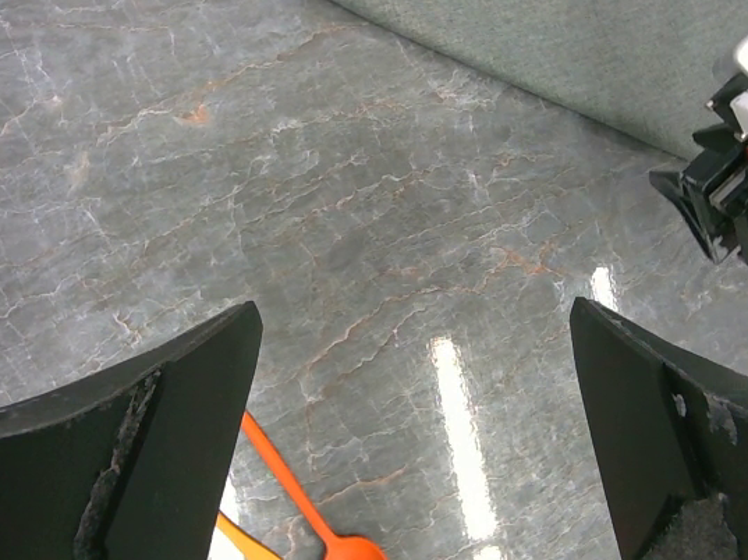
Q1. Is the orange utensil seen at (255,552) less than 50 centimetres away from the gripper tips or not? Return a boolean.
A1. true

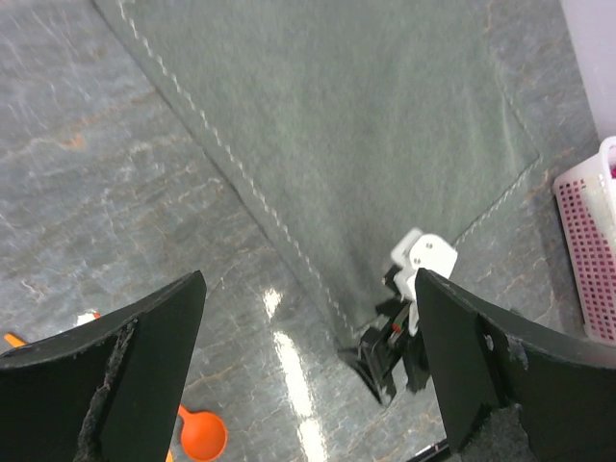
Q2. Is the orange utensil seen at (204,430) less than 50 centimetres away from the gripper tips or not? Return a boolean.
A2. true

